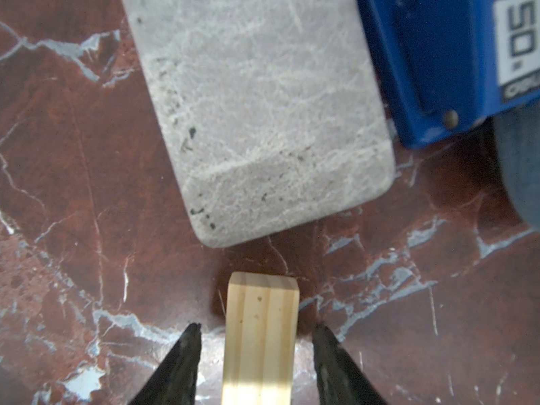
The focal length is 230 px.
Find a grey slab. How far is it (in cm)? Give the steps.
Location: (264, 115)
Endpoints: (160, 128), (372, 65)
Apparent span = sqrt((372 - 160)^2 + (128 - 65)^2) = 221 px
Physical span ≈ 6.5 cm
Depth = focal length * physical span / apparent span = 230 * 6.5 / 221 = 6.8 cm
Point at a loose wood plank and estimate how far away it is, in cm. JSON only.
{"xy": [261, 336], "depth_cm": 9.4}
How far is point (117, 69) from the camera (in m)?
0.10
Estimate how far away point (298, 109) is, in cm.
6.6
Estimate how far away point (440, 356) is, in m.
0.10
